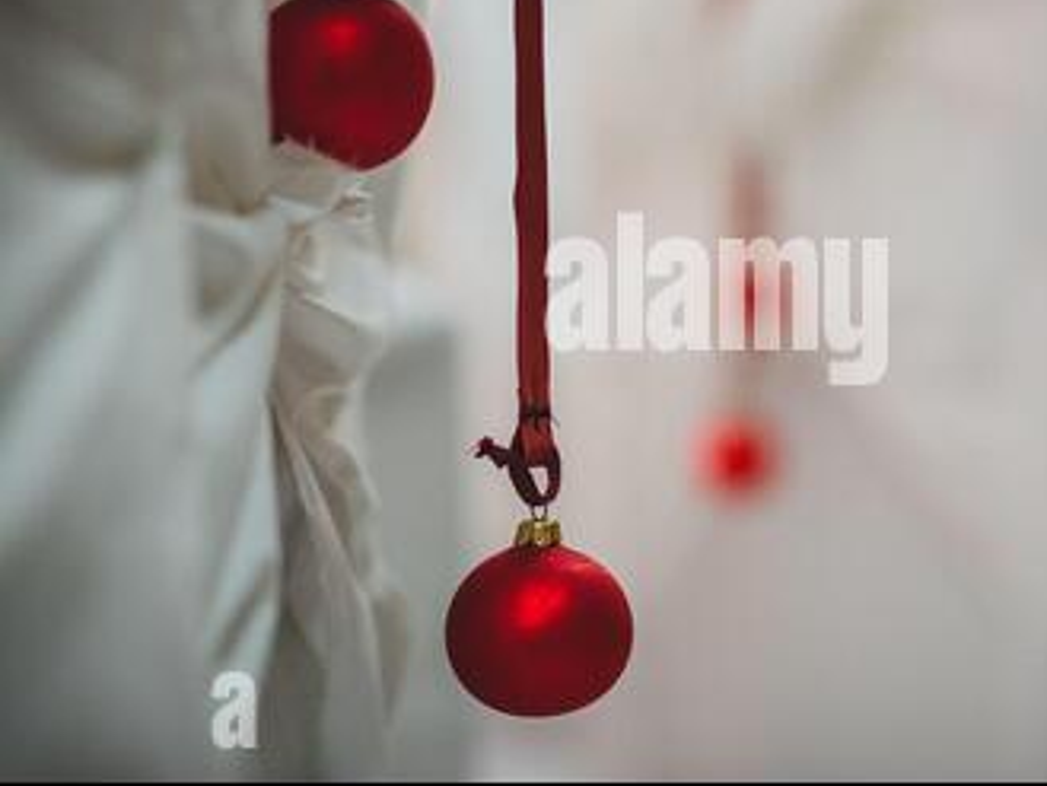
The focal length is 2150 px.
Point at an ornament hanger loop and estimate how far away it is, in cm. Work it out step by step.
Location: (529, 459)
Opposite edges: (523, 408), (542, 517)
Size in pixels = √((542 - 523)² + (517 - 408)²) = 111 px
Actual size ≈ 3.5 cm
Depth = focal length × actual size / size in pixels = 2150 × 3.5 / 111 = 67.8 cm
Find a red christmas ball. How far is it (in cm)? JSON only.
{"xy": [348, 71], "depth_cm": 65.3}
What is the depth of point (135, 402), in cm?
61.0
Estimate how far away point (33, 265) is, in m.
0.60
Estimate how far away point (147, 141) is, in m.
0.62
